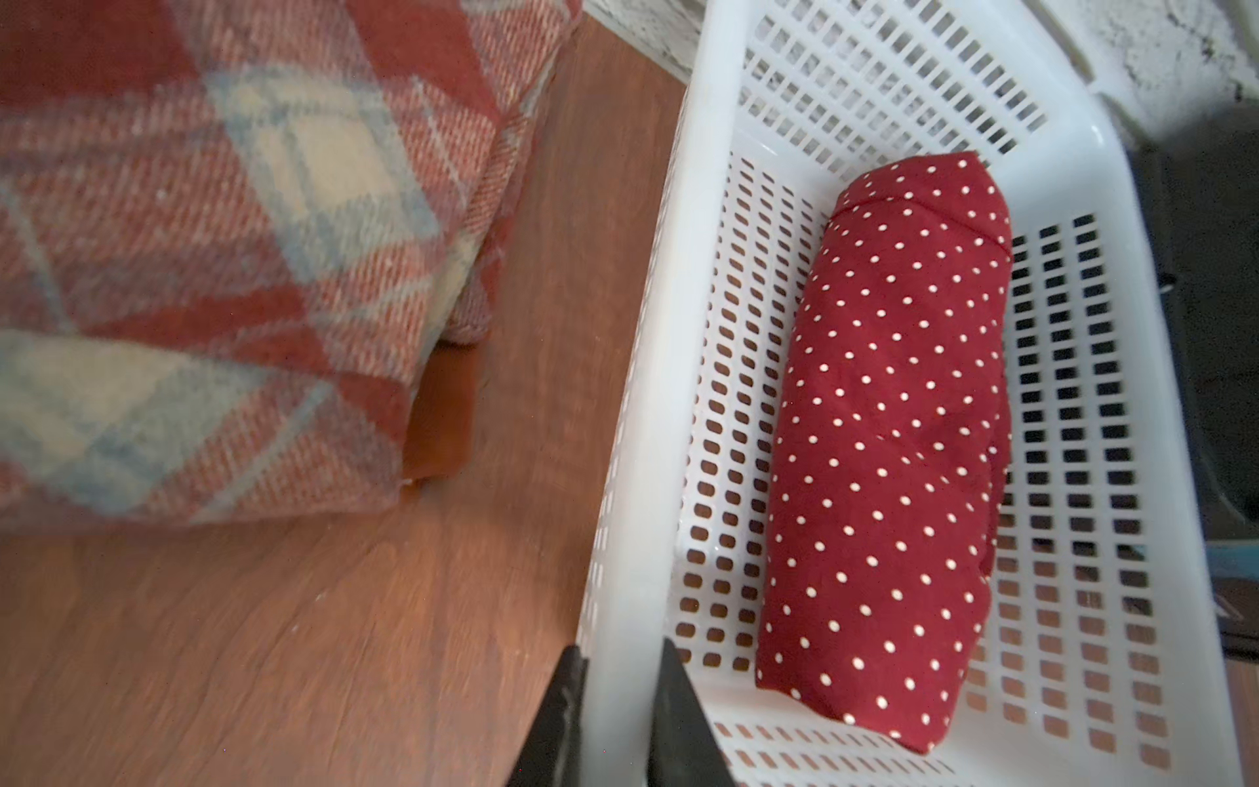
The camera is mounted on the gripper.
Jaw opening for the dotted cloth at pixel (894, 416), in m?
0.112
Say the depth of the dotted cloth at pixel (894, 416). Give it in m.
0.194
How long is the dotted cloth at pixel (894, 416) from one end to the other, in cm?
26.1
